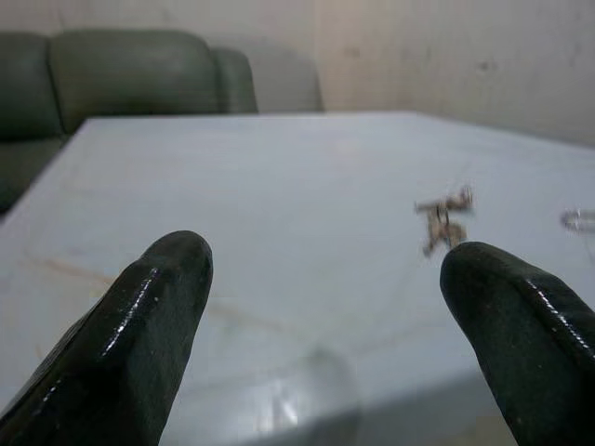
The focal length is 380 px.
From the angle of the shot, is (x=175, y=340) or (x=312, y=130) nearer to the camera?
(x=175, y=340)

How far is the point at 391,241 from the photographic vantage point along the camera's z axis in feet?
0.928

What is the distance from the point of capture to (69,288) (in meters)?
0.215

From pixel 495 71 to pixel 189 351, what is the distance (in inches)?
45.85

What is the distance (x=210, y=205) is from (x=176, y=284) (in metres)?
0.274

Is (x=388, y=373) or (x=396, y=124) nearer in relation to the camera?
(x=388, y=373)

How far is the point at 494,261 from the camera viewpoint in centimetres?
8.3

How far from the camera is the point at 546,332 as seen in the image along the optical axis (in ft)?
0.214

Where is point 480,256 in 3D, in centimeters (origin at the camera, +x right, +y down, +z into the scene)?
(4.1, 0.8, 8.8)

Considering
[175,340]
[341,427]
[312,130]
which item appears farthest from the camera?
[312,130]

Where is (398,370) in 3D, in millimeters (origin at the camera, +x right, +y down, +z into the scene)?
(42, 63, 163)

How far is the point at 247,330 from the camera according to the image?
0.188 m

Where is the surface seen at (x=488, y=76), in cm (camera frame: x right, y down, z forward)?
(51.4, -40.7, 103.9)

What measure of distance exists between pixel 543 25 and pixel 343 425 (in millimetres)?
1068

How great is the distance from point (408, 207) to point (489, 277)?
0.876 ft

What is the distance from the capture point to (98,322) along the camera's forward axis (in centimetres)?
6.1

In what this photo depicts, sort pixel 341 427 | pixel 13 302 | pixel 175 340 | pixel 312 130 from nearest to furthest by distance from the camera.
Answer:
pixel 175 340
pixel 341 427
pixel 13 302
pixel 312 130

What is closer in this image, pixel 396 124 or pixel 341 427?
pixel 341 427

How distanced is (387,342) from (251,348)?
0.211ft

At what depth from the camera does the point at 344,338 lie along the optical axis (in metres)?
0.183

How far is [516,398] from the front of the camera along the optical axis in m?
0.073

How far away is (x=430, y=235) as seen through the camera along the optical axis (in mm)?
290

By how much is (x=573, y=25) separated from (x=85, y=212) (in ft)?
3.380
